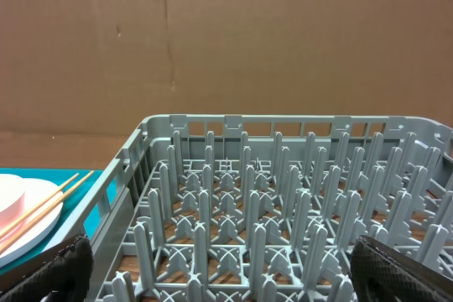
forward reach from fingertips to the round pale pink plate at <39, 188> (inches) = 10.4
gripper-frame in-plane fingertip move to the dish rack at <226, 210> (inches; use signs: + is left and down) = (-0.2, +6.4)
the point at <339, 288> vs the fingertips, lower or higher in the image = lower
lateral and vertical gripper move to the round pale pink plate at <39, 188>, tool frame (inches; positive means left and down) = (+10.5, +5.7)
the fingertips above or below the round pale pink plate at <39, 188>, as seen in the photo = below
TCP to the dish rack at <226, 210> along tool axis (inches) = 9.3
